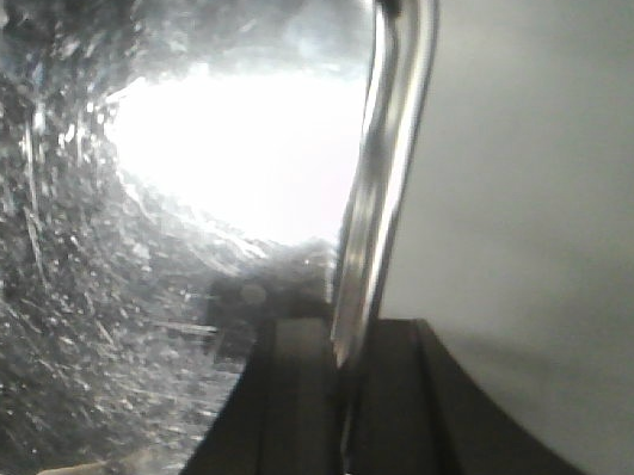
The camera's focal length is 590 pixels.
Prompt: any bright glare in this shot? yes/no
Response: yes, upper left

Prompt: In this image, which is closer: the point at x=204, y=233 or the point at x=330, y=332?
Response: The point at x=330, y=332

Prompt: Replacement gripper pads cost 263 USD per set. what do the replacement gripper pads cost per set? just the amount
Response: 263 USD

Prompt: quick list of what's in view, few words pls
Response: scratched shiny metal with a raised rim, plain grey surface, dark gripper tips

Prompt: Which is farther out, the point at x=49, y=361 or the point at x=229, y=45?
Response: The point at x=49, y=361

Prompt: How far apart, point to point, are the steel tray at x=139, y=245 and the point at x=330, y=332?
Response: 0.054 meters

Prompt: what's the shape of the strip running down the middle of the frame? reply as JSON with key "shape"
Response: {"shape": "long and narrow"}

